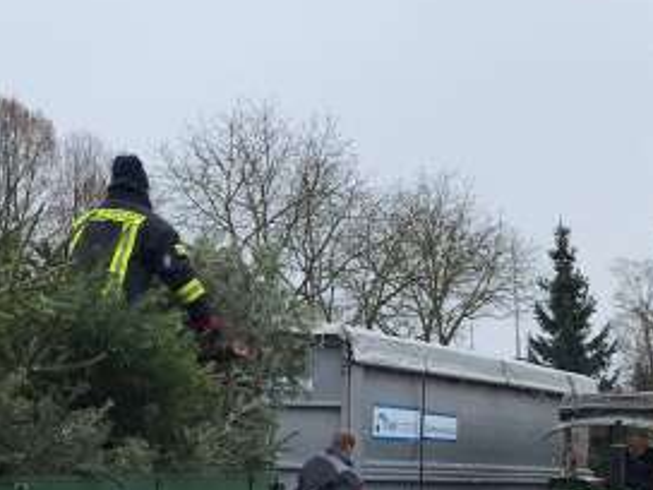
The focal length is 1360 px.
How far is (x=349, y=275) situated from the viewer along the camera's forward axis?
3412 cm

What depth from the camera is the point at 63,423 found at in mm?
4733

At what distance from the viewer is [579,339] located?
45.9 meters

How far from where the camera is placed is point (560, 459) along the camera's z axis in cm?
1381

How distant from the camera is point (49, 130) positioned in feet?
140

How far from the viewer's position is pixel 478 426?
48.2 feet

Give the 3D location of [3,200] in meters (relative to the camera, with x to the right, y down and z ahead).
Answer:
(-1.40, -0.20, 5.80)

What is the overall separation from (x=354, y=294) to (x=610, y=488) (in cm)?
2120

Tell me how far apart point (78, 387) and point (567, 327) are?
42058 mm

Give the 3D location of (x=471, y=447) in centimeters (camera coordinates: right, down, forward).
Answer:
(151, 214, 1451)

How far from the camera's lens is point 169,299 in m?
6.03

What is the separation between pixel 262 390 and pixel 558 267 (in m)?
40.4

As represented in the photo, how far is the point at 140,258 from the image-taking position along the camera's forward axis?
603 centimetres

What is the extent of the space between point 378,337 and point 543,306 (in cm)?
3436

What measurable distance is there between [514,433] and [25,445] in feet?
37.9

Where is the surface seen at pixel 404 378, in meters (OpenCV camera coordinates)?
(0.72, 1.26, 12.94)

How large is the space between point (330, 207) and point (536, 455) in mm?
18474

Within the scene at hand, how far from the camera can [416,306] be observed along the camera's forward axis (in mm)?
34847
